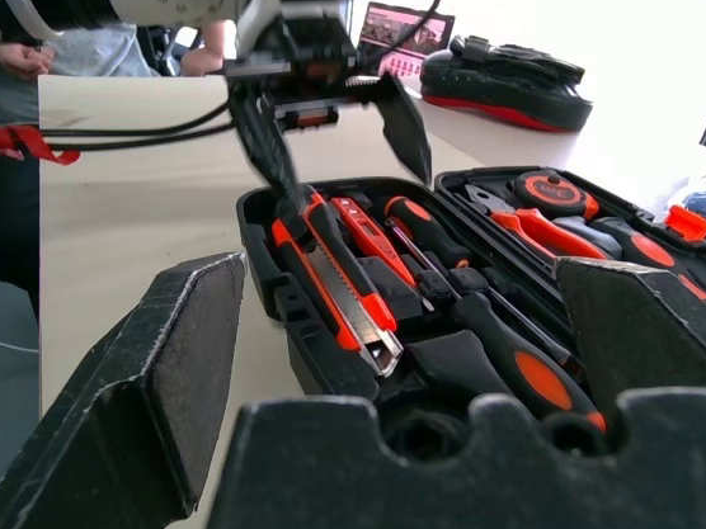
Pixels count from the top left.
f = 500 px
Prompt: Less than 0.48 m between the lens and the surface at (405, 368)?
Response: yes

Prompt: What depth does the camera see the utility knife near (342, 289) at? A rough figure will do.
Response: Approximately 0.24 m.

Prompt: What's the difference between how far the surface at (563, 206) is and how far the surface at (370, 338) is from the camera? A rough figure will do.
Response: 0.15 m behind.

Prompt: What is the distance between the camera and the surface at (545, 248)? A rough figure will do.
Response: Around 0.33 m.

